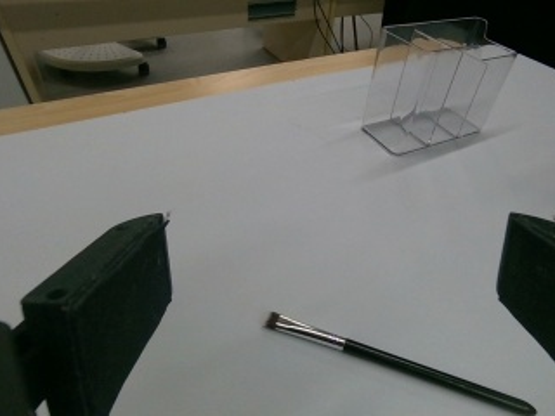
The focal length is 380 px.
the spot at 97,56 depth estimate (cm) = 167
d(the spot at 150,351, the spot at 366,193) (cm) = 20
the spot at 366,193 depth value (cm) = 31
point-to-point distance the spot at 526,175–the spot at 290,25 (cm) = 172
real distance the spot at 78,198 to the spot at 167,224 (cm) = 8
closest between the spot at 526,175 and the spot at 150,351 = spot at 150,351
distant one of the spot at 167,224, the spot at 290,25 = spot at 290,25
